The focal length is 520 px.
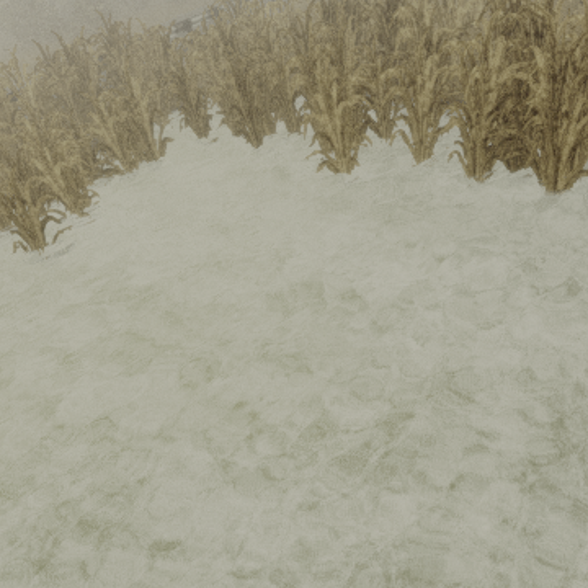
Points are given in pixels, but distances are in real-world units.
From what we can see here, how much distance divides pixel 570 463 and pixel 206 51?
413 inches

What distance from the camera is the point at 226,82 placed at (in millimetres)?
9772

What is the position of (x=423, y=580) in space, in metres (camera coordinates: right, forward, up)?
(0.84, 3.32, -1.88)

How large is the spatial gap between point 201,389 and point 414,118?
4.59 metres

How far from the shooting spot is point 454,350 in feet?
16.4

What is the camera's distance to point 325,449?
171 inches

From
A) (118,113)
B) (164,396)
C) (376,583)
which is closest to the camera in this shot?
(376,583)

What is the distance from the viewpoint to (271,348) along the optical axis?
5571mm

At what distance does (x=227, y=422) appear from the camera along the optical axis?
4.78 meters

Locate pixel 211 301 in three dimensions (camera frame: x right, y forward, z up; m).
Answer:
(-1.07, 6.57, -0.11)

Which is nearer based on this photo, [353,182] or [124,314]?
[124,314]

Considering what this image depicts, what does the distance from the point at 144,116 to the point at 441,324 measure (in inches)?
276

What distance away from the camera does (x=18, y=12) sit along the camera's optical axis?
30548mm

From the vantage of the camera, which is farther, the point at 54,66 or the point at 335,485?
the point at 54,66

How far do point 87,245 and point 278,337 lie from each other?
4.72m

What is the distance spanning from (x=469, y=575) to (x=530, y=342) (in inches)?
89.5

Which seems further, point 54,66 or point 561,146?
point 54,66

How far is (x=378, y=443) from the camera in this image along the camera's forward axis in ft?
14.1

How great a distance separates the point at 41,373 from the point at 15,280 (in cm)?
297

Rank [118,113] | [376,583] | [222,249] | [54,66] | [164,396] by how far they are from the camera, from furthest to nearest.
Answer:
[54,66], [118,113], [222,249], [164,396], [376,583]

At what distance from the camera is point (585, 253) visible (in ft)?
18.6

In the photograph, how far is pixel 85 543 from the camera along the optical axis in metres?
3.83

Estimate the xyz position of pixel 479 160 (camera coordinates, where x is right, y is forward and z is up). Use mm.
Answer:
(2189, 6905, 1556)
